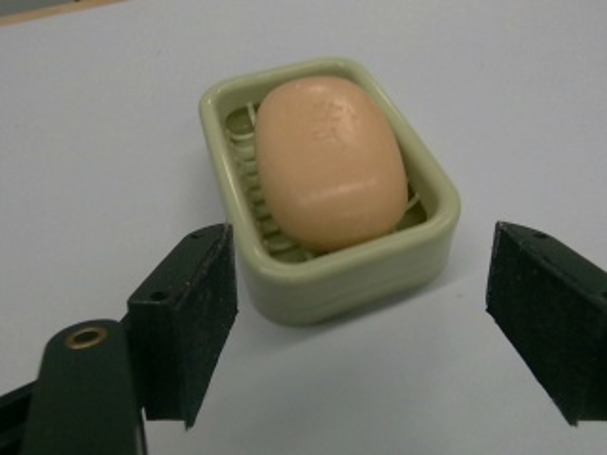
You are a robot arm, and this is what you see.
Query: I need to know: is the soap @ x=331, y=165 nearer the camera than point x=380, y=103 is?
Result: yes
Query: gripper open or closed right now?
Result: It's open, with a wide gap between the jaws.
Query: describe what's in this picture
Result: A peach-coloured bar of soap sits in a pale green soap dish on a light surface, with dark gripper jaws at the left and right edges.
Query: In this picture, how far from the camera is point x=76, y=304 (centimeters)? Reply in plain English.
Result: Point x=76, y=304 lies at roughly 17.4 centimeters from the camera.
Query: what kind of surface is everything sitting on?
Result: It's a plain, flat, white or light grey surface, like a tabletop.
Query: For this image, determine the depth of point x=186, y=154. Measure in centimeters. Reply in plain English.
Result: The z-distance from the camera to point x=186, y=154 is 22.2 centimeters.
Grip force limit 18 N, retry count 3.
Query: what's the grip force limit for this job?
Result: 18 N
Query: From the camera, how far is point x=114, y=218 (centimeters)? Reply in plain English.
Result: From where the picture was taken, point x=114, y=218 is about 20.0 centimeters away.
